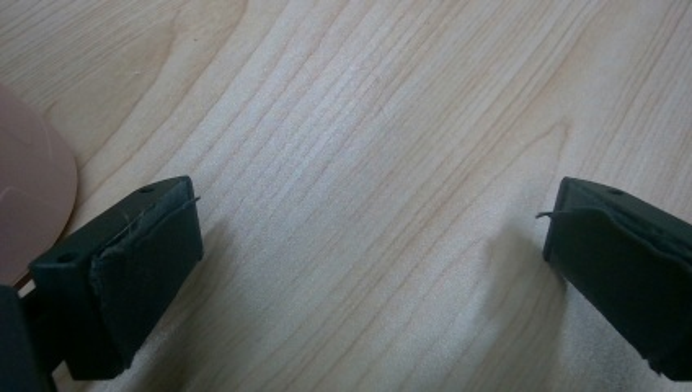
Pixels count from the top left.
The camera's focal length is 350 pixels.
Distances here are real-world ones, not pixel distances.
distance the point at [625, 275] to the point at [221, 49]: 12.8cm
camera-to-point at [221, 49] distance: 12.2cm
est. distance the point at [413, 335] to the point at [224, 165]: 7.0cm
